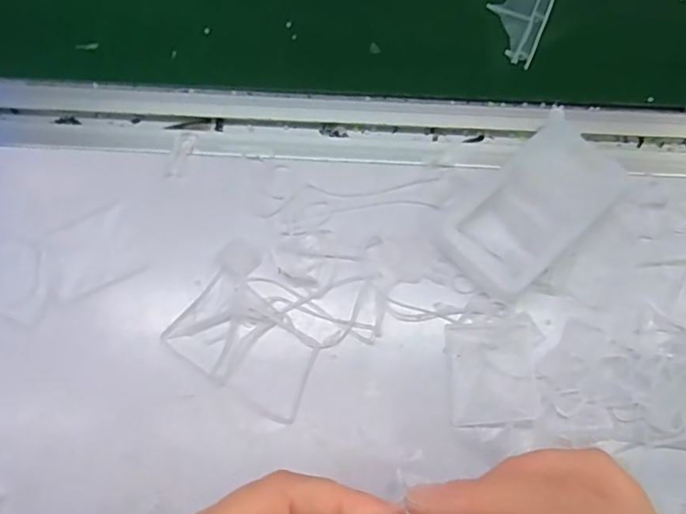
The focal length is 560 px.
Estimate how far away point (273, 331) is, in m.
0.289
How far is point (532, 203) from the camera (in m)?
0.283
